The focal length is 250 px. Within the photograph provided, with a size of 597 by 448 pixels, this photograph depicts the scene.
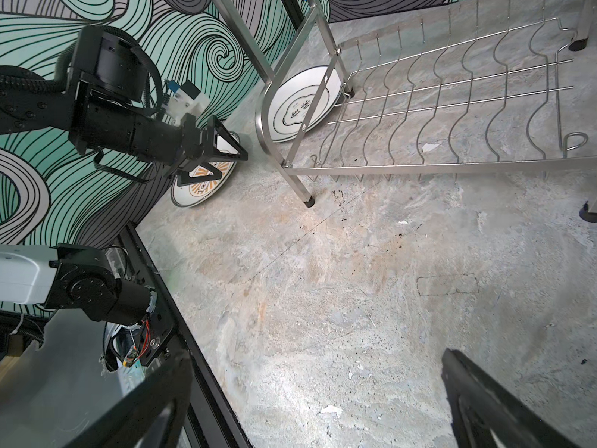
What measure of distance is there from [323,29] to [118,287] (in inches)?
19.38

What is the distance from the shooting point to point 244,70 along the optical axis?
2.420 ft

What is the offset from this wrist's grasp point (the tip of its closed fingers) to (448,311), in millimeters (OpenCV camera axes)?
(138, 29, 138)

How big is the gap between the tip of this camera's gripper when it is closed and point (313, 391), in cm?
20.5

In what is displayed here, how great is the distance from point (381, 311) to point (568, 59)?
0.369 meters

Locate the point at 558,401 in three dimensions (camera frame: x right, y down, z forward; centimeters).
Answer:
(18.9, 12.1, 17.1)

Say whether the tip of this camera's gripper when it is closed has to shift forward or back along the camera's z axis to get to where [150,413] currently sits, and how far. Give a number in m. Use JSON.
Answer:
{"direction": "back", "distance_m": 0.021}

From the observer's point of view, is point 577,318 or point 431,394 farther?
point 577,318

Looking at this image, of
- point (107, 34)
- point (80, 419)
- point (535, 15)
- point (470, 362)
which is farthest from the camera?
point (80, 419)

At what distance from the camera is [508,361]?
0.638 ft

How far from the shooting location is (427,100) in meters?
0.368

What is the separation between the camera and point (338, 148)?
41.9cm

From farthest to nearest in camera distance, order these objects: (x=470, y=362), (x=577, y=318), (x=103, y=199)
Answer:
(x=103, y=199) > (x=577, y=318) > (x=470, y=362)

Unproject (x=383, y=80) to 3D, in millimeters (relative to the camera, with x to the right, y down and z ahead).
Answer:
(156, -244, 442)

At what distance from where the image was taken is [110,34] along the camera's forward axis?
0.309 meters

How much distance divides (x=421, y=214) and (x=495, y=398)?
25.9cm

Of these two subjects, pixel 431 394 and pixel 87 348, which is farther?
pixel 87 348

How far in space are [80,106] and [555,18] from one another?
627 millimetres

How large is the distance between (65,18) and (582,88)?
2.719 ft

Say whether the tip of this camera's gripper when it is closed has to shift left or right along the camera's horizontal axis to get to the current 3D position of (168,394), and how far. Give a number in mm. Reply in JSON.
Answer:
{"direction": "left", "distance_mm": 46}

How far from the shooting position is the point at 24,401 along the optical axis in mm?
536

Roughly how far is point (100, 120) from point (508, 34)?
570 millimetres

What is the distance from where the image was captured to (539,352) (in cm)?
18.7

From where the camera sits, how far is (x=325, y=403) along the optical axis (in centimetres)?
25.3

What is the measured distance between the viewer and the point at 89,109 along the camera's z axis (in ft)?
1.044

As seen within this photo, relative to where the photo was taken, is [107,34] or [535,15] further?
[535,15]

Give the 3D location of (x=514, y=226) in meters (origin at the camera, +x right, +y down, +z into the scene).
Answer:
(0.215, 0.002, 0.235)
